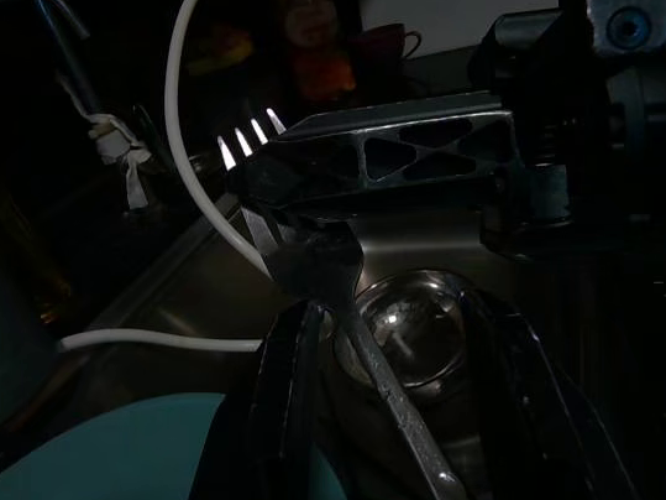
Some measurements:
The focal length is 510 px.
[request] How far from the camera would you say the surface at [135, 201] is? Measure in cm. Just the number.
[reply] 51.6
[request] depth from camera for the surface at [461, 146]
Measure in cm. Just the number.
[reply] 12.1
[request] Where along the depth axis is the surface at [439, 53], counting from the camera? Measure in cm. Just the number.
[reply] 82.8
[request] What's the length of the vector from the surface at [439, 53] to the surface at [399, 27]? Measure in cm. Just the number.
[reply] 8.6
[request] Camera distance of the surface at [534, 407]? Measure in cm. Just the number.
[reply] 7.2
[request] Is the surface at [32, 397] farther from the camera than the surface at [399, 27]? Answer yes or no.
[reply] no
